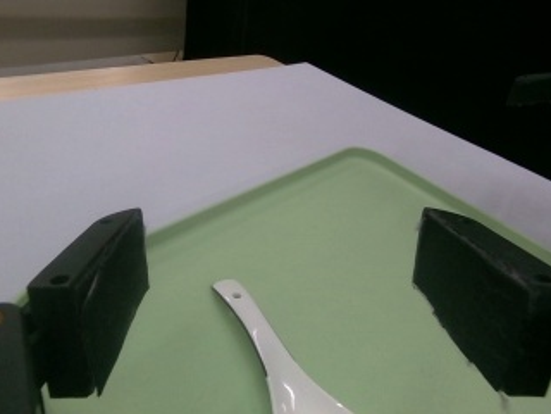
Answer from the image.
Camera-to-green tray at (362, 226) range? Round it. Reply in plain English.
Along the camera's viewing axis, the green tray at (362, 226) is 32 cm out.
Is the spot at (130, 283) further away from the camera than the pale table at (69, 164)? True or false?
False
Estimate depth: the white spoon at (267, 354). Round it. Reply in plain English.
The white spoon at (267, 354) has a depth from the camera of 19 cm.
Need depth of the spot at (181, 131) from the camera. Round it. Reply in plain English.
The range from the camera to the spot at (181, 131) is 37 cm.
